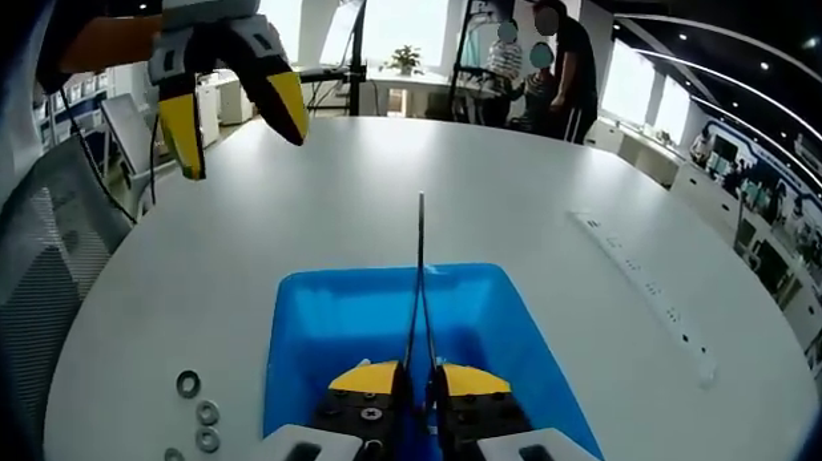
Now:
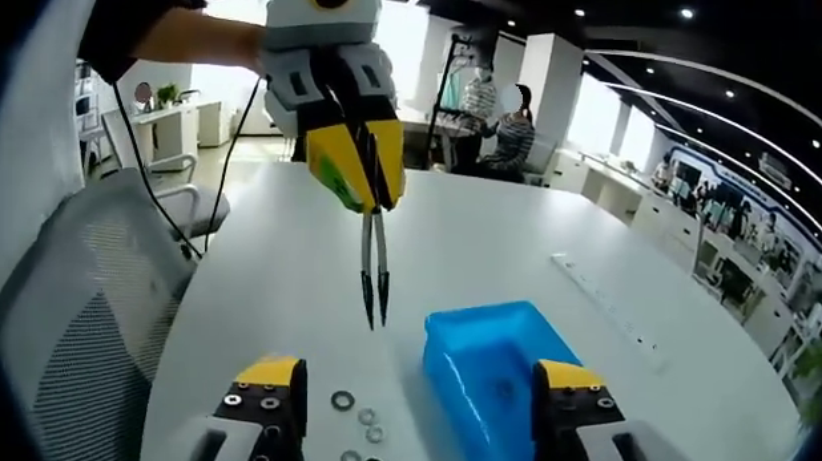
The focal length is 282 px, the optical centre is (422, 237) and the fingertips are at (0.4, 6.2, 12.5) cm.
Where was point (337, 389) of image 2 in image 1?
[187, 368]
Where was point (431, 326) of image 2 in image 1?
[284, 291]
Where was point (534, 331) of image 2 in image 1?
[498, 309]
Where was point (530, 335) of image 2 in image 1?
[492, 314]
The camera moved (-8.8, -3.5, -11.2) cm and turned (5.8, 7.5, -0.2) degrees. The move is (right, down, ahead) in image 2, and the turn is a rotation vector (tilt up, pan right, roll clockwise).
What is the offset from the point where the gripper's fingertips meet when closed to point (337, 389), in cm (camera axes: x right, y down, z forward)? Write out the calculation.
Match in image 1: (187, 368)
Lens distortion: too large to triangulate
Depth by eye ≈ 20.2 cm
Right of the camera ≈ -7.0 cm
Down from the camera ≈ 12.6 cm
From the fingertips = (right, down, depth) − fingertips = (-7.0, 12.6, 20.2) − (0.4, 6.2, 12.5) = (-7.4, 6.4, 7.7) cm
Would closing now pinch that exact spot? no
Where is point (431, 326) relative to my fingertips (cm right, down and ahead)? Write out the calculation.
Match in image 1: (284, 291)
Lens distortion: small
Corrected for the turn = (284, 291) rotated by (-5.8, -7.5, 0.2) degrees = (230, 326)
Parallax in x = 230 − 431 = -201 px
Pixels from centre = 230 − 422 = -192 px
Depth = (focal length × move right − pixels from centre × move ahead) ÷ parallax = (282 × (-8.8) − (-192) × (-11.2)) ÷ (-201) = (-2481.6 − 2150.4) ÷ (-201) = -4632 ÷ (-201) = 23.0 cm
Right of the camera ≈ 0.8 cm
Down from the camera ≈ 7.5 cm
From the fingertips = (right, down, depth) − fingertips = (0.8, 7.5, 23.0) − (0.4, 6.2, 12.5) = (0.4, 1.3, 10.5) cm
Would closing now pinch that exact spot? no
